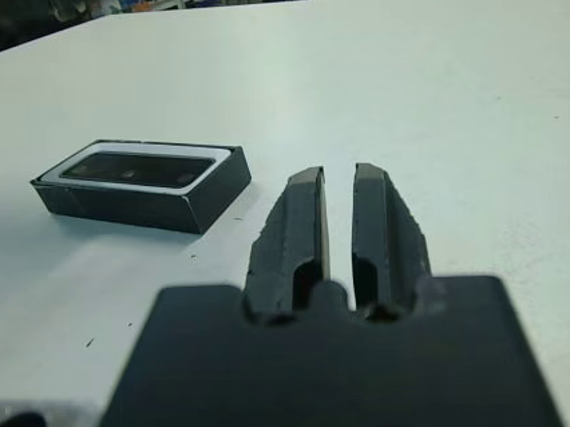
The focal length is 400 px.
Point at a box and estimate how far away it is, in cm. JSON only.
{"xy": [173, 186], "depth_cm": 18.9}
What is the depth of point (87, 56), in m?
0.570
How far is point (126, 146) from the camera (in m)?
0.234
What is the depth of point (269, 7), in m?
0.694
